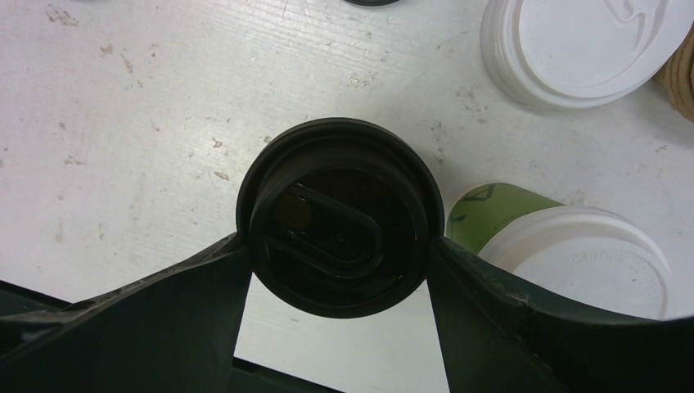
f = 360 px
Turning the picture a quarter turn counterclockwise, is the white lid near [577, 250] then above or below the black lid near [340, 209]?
above
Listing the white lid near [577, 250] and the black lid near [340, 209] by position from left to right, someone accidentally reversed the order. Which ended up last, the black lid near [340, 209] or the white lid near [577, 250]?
the black lid
